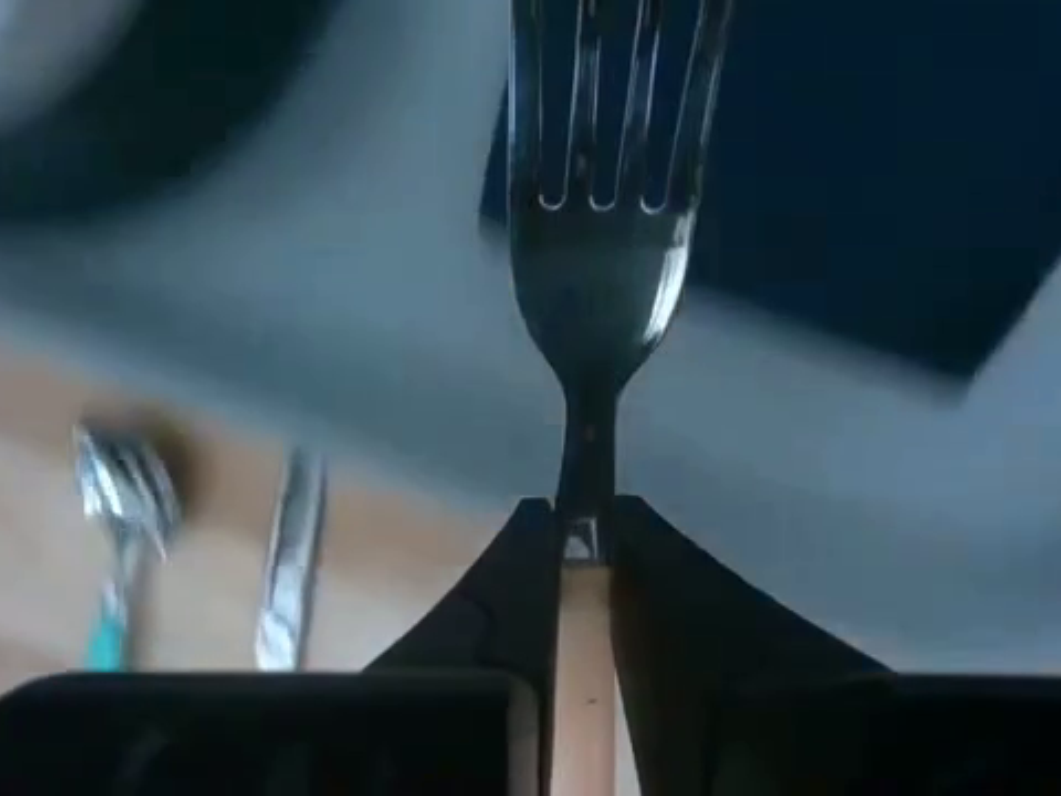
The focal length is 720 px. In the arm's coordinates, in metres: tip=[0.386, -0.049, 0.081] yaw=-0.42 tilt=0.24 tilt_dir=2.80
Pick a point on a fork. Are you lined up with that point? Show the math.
Fork: pixel (600, 250)
Going straight down, the gripper lands at: (629, 351)
Gap right in the image ≈ 0.001 m
Gap up in the image ≈ 0.040 m
Image right, in the arm's axes = (cos(yaw), sin(yaw)) = (cos(-0.42), sin(-0.42)) = (0.913, -0.408)
Image up, in the arm's axes = (-sin(yaw), cos(yaw)) = (0.408, 0.913)
Move = gap right * image right + gap up * image up = 0.001 * (0.913, -0.408) + 0.040 * (0.408, 0.913) = (0.017, 0.036) m
Target = tip + move = (0.386, -0.049) + (0.017, 0.036) = (0.403, -0.013) m
Distance to move = sqrt(0.017^2 + 0.036^2) = 0.040 m
Lined up (within 0.02 m)? 0.040 >= 0.02, so no
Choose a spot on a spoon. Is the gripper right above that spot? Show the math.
Spoon: pixel (122, 476)
Going straight down, the gripper lands at: (629, 351)
Gap right in the image ≈ -0.160 m
Gap up in the image ≈ -0.052 m
Image right, in the arm's axes = (cos(yaw), sin(yaw)) = (cos(-0.42), sin(-0.42)) = (0.913, -0.408)
Image up, in the arm's axes = (-sin(yaw), cos(yaw)) = (0.408, 0.913)
Move = gap right * image right + gap up * image up = -0.160 * (0.913, -0.408) + (-0.052) * (0.408, 0.913) = (-0.167, 0.018) m
Target = tip + move = (0.386, -0.049) + (-0.167, 0.018) = (0.219, -0.031) m
Distance to move = sqrt((-0.167)^2 + 0.018^2) = 0.168 m
Lined up (within 0.02 m)? 0.168 >= 0.02, so no
